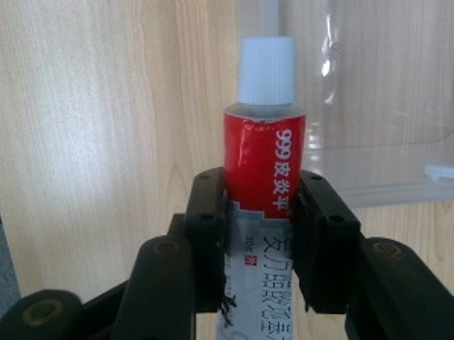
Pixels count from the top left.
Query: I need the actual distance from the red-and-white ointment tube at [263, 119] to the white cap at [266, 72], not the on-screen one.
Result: 1.2cm.
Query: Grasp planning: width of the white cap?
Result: 1.4cm.
